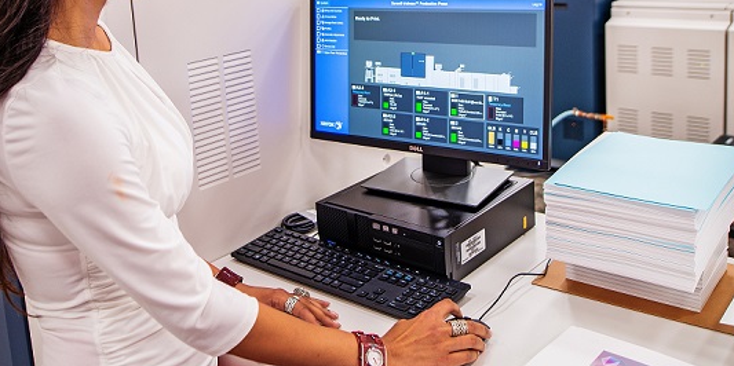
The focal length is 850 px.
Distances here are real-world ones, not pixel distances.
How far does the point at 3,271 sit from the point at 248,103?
2.17 ft

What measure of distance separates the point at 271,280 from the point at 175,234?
53 centimetres

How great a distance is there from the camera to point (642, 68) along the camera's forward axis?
3.46 m

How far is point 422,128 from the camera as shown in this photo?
156 centimetres

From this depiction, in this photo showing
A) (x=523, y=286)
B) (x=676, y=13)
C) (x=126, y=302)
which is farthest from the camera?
(x=676, y=13)

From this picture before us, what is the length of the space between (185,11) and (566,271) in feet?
2.61

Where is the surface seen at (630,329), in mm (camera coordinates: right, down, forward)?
(382, 213, 1262)

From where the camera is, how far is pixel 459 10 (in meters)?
1.46

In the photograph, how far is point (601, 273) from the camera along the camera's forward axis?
4.52ft

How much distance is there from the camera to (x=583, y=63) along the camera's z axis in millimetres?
3679

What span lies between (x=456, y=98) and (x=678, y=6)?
7.18 feet

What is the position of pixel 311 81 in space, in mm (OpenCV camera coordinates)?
(-110, -201, 1677)

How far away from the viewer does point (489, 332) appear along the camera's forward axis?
125 centimetres

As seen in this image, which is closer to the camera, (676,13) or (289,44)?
(289,44)

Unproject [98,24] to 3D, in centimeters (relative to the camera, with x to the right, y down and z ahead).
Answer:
(-36, -22, 113)

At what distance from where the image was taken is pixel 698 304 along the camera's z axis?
130 centimetres

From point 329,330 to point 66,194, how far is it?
0.39 metres

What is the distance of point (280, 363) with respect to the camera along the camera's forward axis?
1.08 metres

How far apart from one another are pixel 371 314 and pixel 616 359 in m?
0.39

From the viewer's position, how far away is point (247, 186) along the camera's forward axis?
1.67 meters

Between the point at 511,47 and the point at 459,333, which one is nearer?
the point at 459,333

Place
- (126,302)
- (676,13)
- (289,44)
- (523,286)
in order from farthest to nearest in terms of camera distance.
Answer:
(676,13) > (289,44) > (523,286) > (126,302)

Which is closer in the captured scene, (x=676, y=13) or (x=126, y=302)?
(x=126, y=302)
